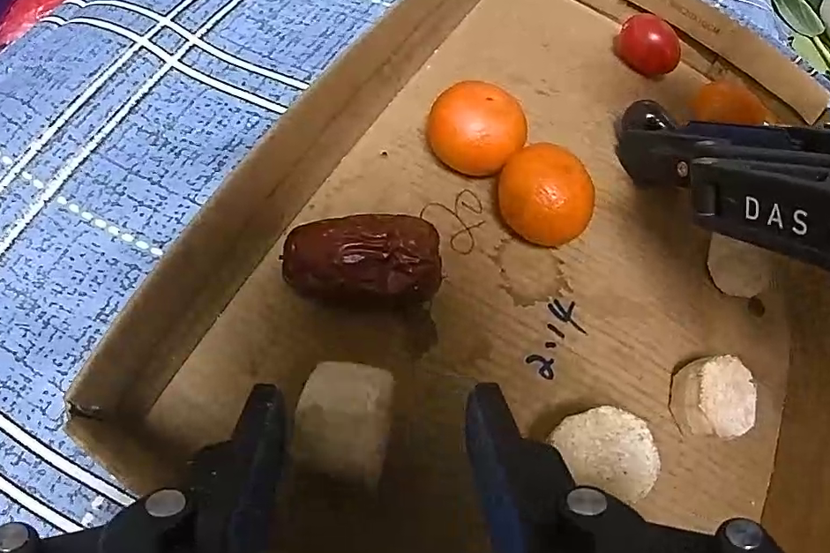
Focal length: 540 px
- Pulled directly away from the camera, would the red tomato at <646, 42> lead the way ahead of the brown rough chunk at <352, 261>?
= yes
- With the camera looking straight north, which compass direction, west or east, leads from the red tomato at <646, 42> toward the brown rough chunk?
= west
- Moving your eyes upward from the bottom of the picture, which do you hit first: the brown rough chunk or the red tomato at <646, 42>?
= the brown rough chunk
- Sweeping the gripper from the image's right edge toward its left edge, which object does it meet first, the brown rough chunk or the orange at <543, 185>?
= the orange
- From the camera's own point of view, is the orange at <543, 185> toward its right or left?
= right
